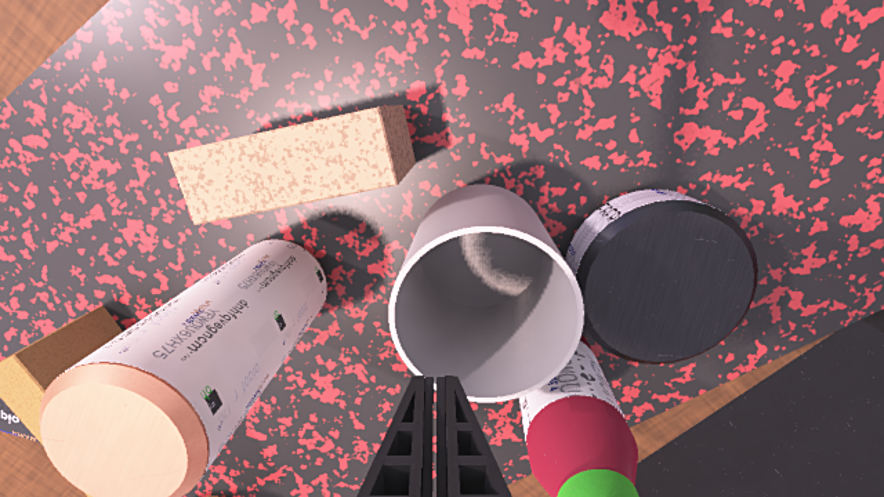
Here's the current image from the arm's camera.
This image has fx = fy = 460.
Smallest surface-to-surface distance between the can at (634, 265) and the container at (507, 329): 10 mm
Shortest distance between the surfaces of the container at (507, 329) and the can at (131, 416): 52 mm
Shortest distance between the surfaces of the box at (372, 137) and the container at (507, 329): 22 mm
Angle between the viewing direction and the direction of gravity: 18 deg
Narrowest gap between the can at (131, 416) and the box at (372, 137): 24 mm
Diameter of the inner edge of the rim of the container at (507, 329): 68 mm
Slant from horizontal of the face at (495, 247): 0 deg
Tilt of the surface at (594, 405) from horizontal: 90 deg
